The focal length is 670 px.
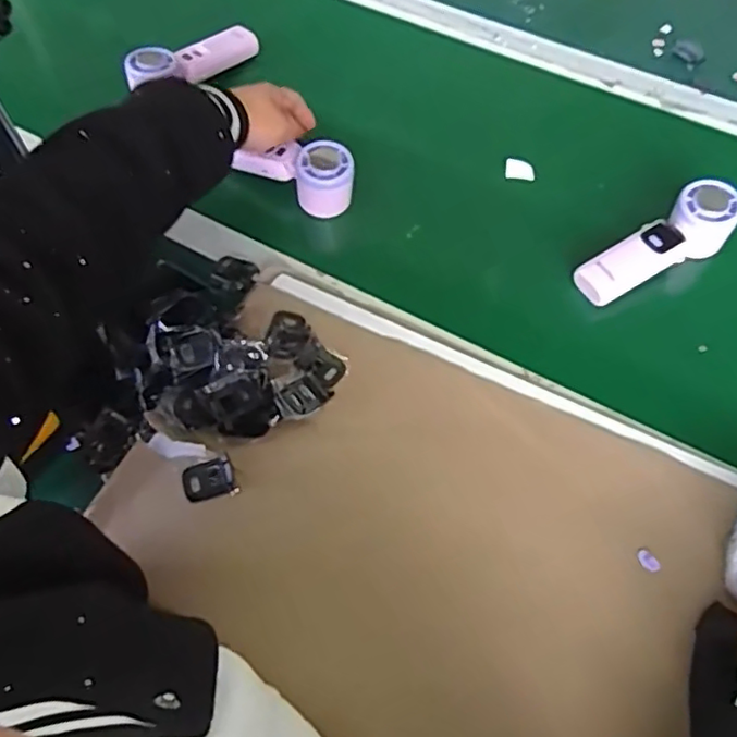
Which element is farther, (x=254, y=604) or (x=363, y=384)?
(x=363, y=384)

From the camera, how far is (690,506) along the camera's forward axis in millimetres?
504

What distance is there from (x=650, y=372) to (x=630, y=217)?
321mm

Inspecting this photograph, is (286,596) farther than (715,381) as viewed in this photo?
No

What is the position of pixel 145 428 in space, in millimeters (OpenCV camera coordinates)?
(-184, 49, 550)

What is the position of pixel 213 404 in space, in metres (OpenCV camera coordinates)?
(-0.123, 0.029, 0.532)

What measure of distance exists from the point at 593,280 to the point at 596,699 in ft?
1.144

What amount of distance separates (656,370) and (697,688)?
0.597 m

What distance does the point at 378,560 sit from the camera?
20.31 inches

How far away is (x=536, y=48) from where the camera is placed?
2.621 ft

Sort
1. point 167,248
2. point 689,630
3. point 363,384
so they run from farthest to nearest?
point 167,248 → point 363,384 → point 689,630

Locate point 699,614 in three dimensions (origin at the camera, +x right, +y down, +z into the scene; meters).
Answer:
(0.232, 0.172, 0.470)

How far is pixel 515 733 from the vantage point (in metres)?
0.449

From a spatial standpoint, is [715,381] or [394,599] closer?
[394,599]

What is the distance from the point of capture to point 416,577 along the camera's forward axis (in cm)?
51.0

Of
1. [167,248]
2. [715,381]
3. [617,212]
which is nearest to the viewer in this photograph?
[167,248]

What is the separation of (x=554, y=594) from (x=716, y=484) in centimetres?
15.4

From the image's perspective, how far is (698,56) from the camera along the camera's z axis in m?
0.788

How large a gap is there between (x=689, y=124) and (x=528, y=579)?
54.8cm

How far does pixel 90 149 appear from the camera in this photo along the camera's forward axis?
46.9cm

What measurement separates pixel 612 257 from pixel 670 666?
0.348 meters

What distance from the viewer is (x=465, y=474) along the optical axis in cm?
53.6

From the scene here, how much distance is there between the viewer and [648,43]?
0.807 m
